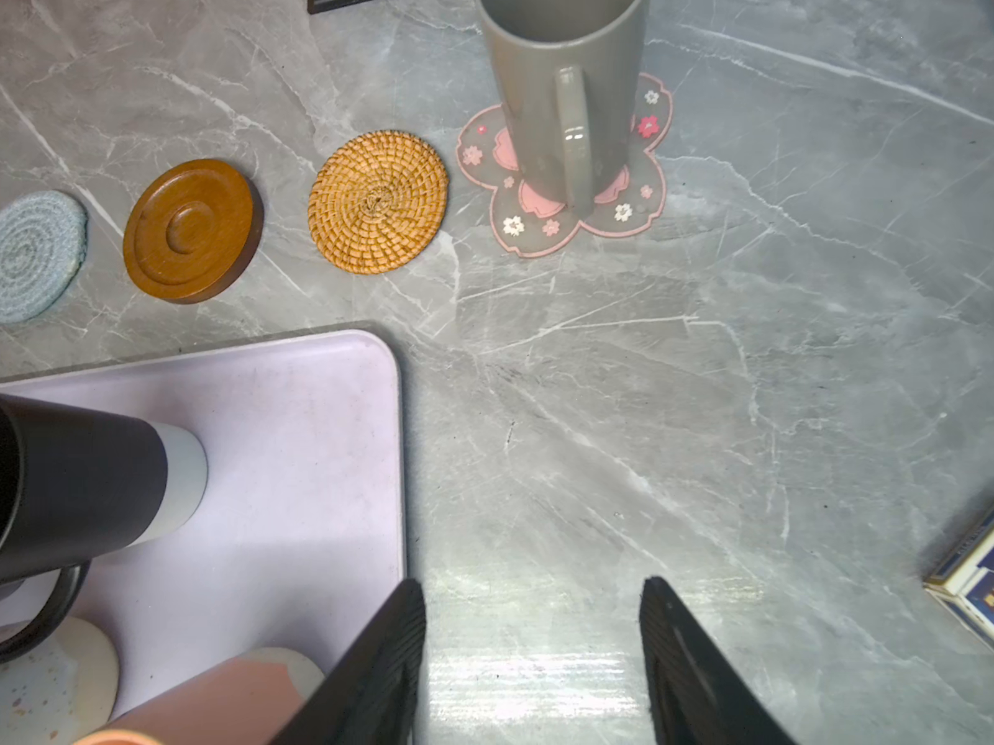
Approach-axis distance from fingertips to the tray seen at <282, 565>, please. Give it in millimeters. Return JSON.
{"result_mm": 121}
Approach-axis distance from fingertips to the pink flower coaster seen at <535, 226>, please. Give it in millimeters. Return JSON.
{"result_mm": 234}
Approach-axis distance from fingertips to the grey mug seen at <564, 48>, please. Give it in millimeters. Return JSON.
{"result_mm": 154}
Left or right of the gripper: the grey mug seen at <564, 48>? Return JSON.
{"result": "right"}
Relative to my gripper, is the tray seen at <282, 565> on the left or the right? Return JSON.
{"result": "left"}
